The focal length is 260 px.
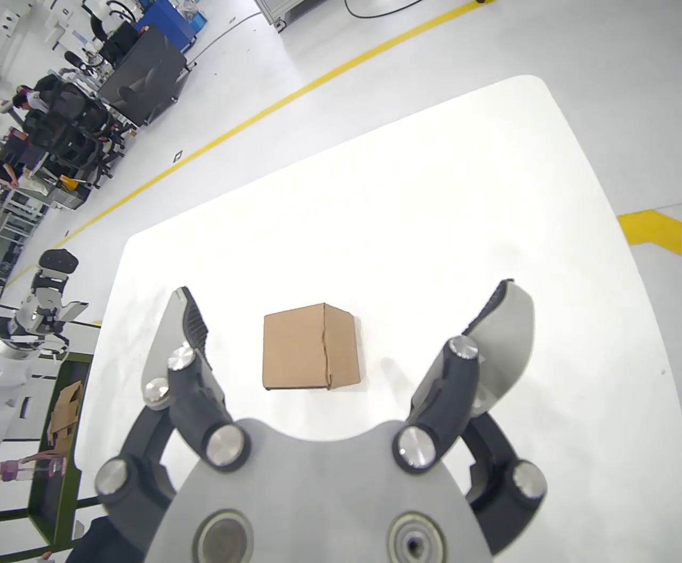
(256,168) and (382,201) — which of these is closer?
(382,201)

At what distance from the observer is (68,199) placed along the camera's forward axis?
9.927 ft

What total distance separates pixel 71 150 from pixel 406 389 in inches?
150.86

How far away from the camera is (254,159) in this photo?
5.710ft

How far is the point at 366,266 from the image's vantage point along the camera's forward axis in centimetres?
35.4

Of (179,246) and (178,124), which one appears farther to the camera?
(178,124)

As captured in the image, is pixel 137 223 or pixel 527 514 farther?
pixel 137 223

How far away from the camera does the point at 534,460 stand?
0.20 metres

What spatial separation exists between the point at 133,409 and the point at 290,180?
54.8 cm

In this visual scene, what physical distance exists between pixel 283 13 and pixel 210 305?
3.03 m

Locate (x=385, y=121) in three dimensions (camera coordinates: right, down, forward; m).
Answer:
(0.295, -0.776, 1.297)

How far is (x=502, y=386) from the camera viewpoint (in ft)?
0.25

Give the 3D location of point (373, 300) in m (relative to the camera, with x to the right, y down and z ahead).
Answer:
(0.057, 0.041, 0.332)

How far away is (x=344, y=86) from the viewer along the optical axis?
1.59 meters

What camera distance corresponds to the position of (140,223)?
2.20m

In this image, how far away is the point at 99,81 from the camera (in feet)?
8.23

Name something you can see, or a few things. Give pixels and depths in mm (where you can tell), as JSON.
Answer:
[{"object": "carton", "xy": [309, 352], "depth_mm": 260}, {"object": "green-framed bin", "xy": [48, 496]}]

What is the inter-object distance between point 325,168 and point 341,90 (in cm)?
148.2
